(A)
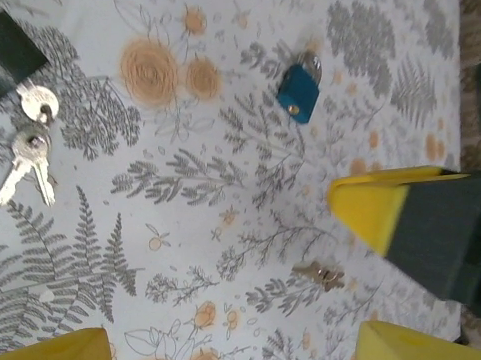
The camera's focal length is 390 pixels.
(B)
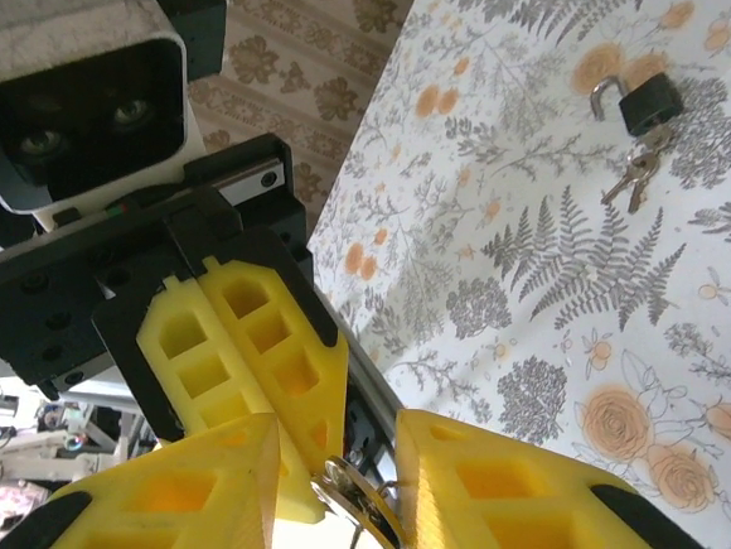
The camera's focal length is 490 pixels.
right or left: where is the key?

Right.

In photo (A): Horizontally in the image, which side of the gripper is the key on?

Left.

